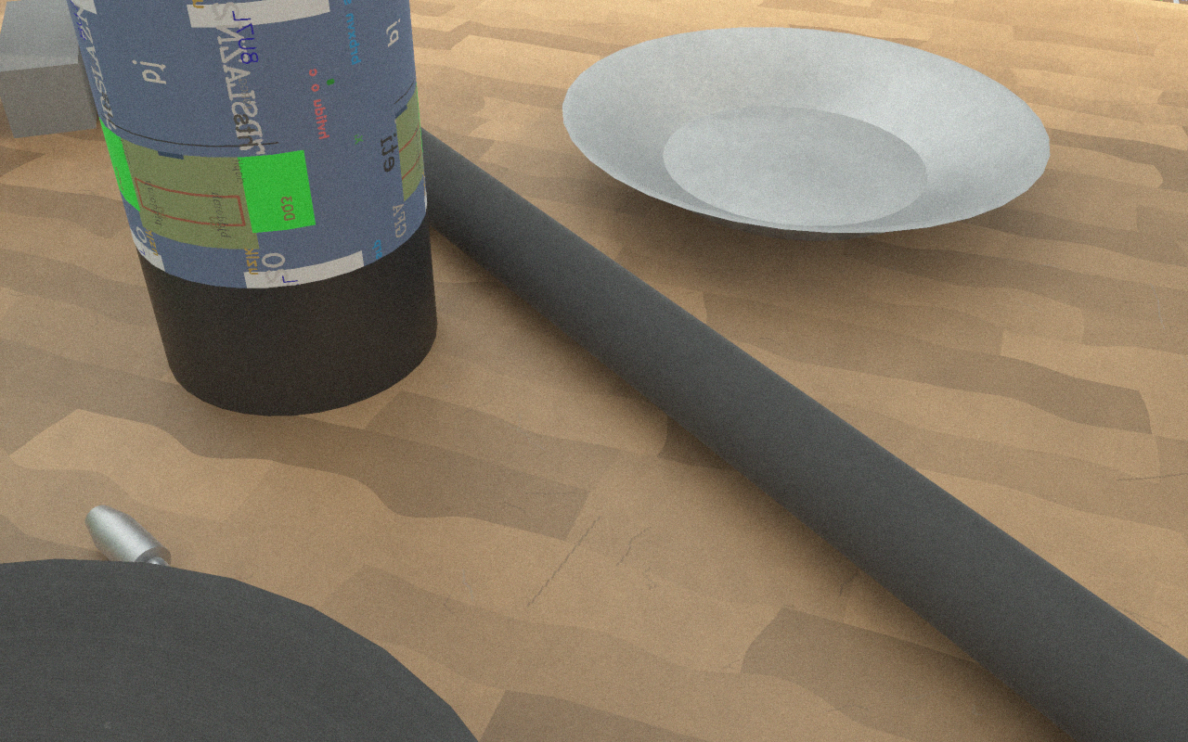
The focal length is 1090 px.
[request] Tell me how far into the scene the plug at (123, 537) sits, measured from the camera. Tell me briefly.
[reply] Somewhere near 23.7 centimeters.
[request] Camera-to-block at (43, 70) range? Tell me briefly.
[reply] Looks like 40.2 centimeters.
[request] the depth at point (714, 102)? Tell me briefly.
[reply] Depth: 43.3 centimeters.
